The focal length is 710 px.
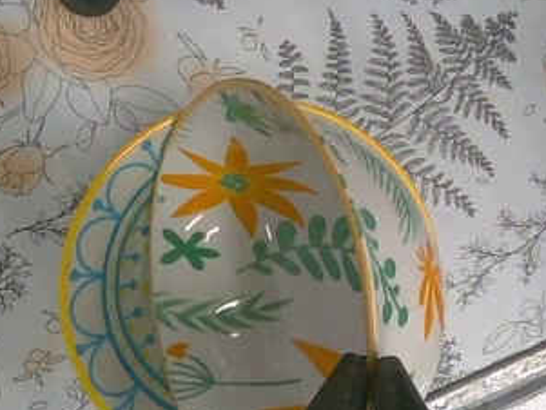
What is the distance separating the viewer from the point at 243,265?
17.4 cm

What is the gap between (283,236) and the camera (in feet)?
0.550

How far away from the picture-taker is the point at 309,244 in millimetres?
163

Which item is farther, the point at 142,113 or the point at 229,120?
the point at 142,113

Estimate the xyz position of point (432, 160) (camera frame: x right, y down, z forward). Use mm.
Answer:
(67, -19, 295)

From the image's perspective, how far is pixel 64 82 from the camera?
0.273 metres

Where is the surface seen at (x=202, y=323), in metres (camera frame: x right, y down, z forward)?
(-0.018, 0.030, 0.182)

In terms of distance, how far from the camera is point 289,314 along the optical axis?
167 millimetres

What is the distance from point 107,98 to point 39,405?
116mm

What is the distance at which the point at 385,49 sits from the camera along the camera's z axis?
293mm

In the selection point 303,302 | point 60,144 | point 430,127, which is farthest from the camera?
point 430,127

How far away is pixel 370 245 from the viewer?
6.32 inches

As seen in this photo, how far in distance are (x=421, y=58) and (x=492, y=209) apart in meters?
0.071

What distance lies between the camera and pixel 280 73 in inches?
11.25

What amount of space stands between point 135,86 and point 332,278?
0.482ft

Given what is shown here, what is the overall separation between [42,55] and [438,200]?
160mm

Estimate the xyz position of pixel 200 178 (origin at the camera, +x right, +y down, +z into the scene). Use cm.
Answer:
(-1.7, -0.6, 17.9)

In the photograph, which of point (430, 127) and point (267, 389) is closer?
point (267, 389)

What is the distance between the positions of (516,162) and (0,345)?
218 mm

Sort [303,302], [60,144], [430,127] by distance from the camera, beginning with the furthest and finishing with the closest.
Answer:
[430,127] > [60,144] > [303,302]

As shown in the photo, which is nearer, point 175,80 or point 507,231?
point 175,80

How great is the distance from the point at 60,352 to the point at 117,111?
0.091 metres

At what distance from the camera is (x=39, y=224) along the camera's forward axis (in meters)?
0.270
